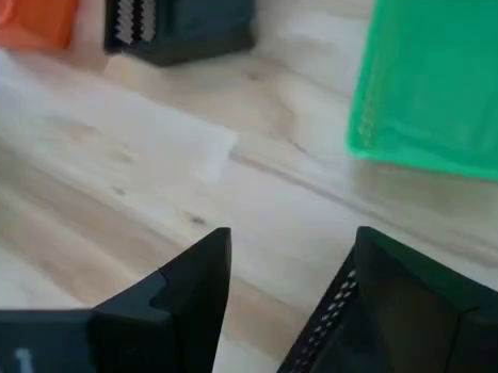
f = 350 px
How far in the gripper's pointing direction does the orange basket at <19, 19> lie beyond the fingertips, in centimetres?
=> ~20.7 centimetres.
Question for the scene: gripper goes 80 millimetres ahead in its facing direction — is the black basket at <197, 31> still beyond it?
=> Yes.
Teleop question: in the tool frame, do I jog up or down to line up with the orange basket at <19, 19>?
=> Up.
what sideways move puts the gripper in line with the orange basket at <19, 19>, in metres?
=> Left by 0.204 metres.
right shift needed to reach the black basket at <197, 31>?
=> No.
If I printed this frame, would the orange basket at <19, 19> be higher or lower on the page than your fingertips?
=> Higher.
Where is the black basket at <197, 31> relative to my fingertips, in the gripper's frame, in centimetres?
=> Left by 5.4 centimetres, up by 7.0 centimetres, forward by 15.9 centimetres.
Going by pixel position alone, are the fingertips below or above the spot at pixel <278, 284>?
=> Above.
